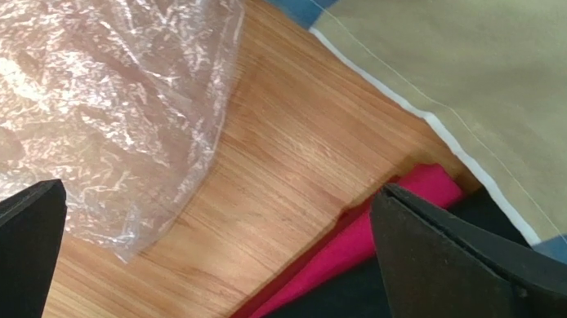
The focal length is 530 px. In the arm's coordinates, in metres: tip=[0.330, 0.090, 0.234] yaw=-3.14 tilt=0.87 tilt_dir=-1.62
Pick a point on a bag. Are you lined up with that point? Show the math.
Bag: at (17, 42)
Spot straight below the gripper: (202, 152)
Gap right in the image ≈ -0.127 m
Gap up in the image ≈ 0.077 m
Image right, in the arm's axes = (cos(yaw), sin(yaw)) = (cos(-3.14), sin(-3.14)) = (-1.000, -0.002)
Image up, in the arm's axes = (-sin(yaw), cos(yaw)) = (0.002, -1.000)
Move = gap right × image right + gap up × image up = -0.127 × (-1.000, -0.002) + 0.077 × (0.002, -1.000) = (0.127, -0.077) m
New position = tip + move = (0.330, 0.090) + (0.127, -0.077) = (0.457, 0.013) m
Length of the move = √(0.127² + (-0.077)²) = 0.149 m
Lined up (within 0.02 m)? 0.149 ≥ 0.02, so no
